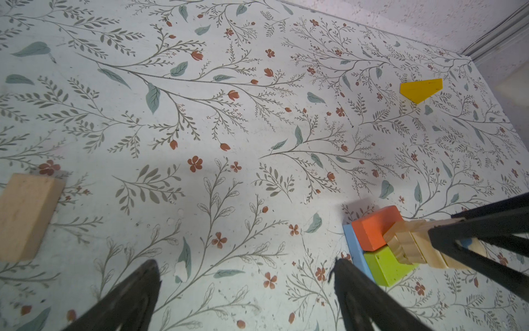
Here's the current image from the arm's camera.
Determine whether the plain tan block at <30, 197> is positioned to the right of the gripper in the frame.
no
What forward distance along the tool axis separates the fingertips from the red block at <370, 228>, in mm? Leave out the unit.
86
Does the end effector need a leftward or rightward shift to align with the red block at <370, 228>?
right
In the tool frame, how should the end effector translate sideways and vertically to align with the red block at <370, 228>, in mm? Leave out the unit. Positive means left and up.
[-133, -60]
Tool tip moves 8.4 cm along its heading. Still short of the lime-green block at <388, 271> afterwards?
no
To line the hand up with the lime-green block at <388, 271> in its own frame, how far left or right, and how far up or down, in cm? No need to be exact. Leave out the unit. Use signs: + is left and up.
[-14, -9]
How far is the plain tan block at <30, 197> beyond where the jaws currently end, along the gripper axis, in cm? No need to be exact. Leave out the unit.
6
